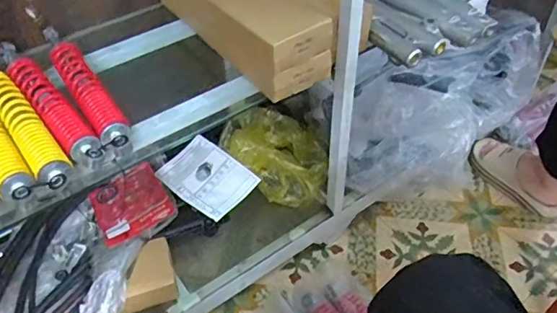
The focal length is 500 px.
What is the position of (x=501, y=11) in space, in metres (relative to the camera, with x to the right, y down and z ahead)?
(0.564, -0.369, 1.270)

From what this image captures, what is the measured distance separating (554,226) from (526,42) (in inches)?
16.94

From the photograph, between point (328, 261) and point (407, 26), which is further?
point (328, 261)

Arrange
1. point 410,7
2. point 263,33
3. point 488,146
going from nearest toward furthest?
point 263,33 → point 410,7 → point 488,146

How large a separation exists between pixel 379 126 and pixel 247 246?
1.335 ft

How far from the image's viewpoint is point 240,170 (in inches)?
42.99

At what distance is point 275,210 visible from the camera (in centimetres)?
114.0

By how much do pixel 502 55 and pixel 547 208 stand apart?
371mm

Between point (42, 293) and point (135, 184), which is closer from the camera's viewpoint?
point (42, 293)

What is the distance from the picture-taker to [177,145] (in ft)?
3.679

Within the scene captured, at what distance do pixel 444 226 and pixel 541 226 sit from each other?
218 millimetres

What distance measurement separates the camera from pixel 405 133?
1.134 metres

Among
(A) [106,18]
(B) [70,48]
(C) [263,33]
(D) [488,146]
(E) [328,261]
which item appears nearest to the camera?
(C) [263,33]

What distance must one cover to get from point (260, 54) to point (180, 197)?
1.474 ft

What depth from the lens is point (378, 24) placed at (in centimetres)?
85.0

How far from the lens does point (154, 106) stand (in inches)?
44.25

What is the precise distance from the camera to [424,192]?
121.5 centimetres

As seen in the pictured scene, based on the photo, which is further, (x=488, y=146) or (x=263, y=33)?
(x=488, y=146)

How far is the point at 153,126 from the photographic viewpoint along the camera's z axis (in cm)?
70.1

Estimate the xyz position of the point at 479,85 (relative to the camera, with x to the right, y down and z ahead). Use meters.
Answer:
(0.467, -0.165, 1.164)

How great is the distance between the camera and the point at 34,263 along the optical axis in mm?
918

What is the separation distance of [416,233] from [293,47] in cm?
62.2

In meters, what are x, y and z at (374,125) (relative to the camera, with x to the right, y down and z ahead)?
(0.213, -0.068, 1.119)
